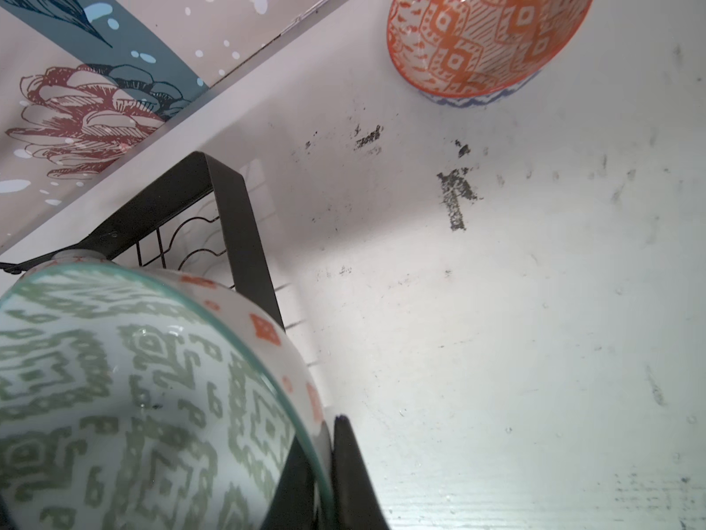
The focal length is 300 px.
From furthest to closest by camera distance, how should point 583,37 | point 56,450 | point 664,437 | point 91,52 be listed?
1. point 91,52
2. point 583,37
3. point 664,437
4. point 56,450

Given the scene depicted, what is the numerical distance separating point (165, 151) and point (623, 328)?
1.567 feet

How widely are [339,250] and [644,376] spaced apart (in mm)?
212

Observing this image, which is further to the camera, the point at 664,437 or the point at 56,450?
the point at 664,437

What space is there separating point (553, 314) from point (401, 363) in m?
0.107

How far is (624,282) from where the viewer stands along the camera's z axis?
0.670 ft

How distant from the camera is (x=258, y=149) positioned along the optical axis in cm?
31.3

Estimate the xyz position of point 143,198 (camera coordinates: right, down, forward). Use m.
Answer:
(-0.211, -0.062, 0.278)

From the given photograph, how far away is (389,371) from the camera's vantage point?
0.801ft

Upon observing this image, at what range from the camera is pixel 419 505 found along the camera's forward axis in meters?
0.228

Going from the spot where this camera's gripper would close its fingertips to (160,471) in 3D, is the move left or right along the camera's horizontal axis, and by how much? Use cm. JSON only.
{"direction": "left", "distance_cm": 6.5}

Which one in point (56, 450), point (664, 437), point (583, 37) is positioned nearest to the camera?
point (56, 450)

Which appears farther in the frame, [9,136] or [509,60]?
[9,136]

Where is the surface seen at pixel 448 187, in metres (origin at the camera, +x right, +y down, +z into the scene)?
(0.074, -0.057, 0.243)

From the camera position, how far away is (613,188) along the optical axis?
0.211 m

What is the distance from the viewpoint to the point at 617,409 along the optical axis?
0.199 m

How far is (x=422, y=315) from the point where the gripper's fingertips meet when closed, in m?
0.159

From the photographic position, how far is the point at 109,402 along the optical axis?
0.109m

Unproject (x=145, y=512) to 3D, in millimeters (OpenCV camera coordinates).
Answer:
(-79, 88, 107)

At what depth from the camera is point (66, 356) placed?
0.097m

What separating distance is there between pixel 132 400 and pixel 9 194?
1.929 ft

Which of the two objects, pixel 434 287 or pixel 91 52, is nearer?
pixel 434 287

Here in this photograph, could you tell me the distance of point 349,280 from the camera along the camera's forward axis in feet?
0.863

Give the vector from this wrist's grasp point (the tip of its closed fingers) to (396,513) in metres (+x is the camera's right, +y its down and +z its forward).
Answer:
(0.042, 0.127, 0.138)

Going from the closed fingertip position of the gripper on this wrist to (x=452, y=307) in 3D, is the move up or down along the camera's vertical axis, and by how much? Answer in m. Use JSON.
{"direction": "up", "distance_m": 0.020}

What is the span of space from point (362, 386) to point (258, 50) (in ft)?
1.241

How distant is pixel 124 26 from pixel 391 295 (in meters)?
0.381
